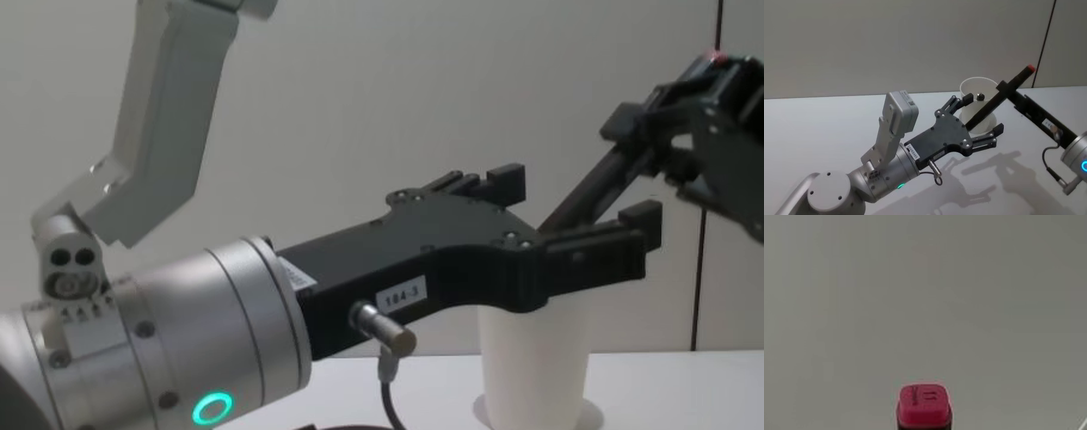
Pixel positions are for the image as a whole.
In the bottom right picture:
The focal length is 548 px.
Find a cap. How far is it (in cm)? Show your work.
Location: (925, 408)
Endpoints: (897, 406), (950, 406)
Apparent span = 950 - 897 = 53 px
Actual span ≈ 1.4 cm
Depth = focal length × actual span / apparent span = 548 × 1.4 / 53 = 14.5 cm
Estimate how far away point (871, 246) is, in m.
0.43
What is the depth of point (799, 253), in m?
0.46
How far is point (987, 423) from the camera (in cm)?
52.8
